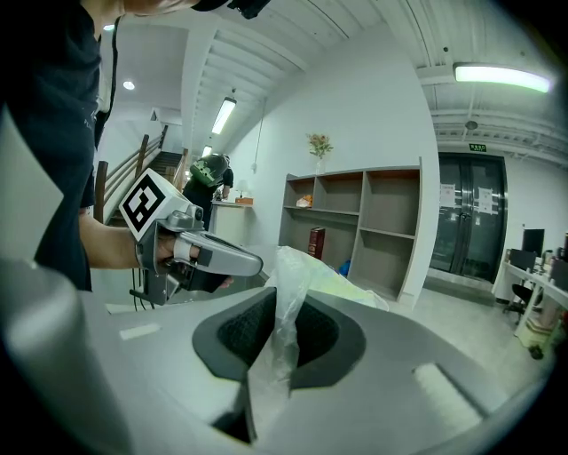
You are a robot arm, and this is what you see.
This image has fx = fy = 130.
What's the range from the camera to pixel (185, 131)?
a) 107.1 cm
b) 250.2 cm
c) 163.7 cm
b
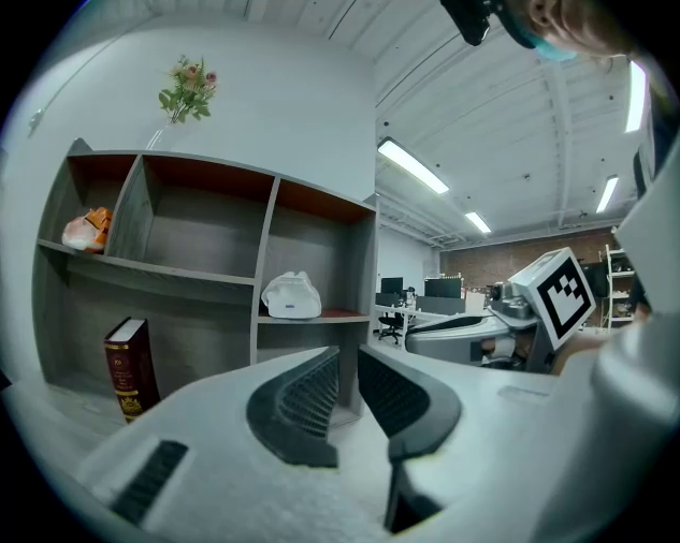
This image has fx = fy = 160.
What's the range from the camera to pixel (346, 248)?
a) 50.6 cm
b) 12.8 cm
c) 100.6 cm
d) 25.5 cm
a
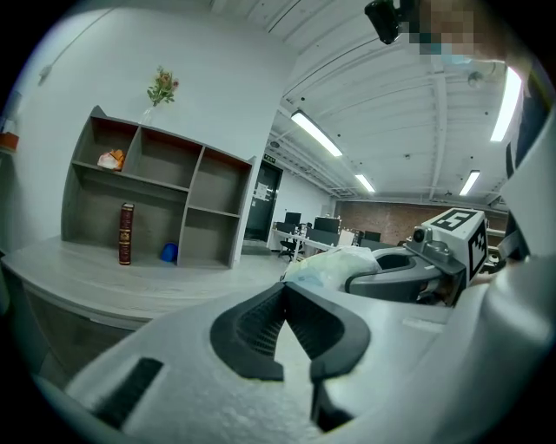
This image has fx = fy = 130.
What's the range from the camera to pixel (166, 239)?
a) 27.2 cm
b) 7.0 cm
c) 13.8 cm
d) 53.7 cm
d
